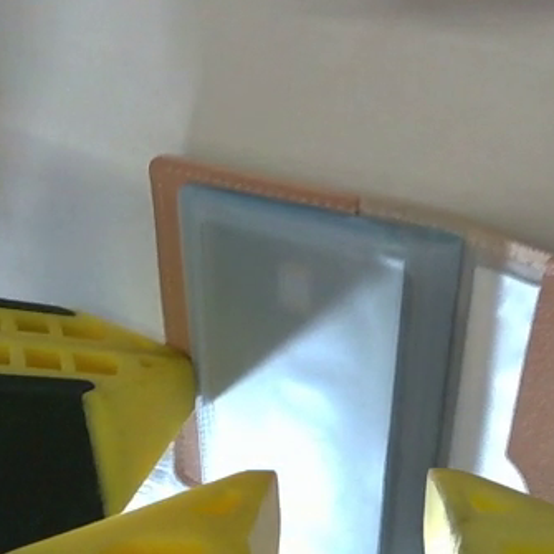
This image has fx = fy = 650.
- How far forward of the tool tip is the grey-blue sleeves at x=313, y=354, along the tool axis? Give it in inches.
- Approx. 1.9in.
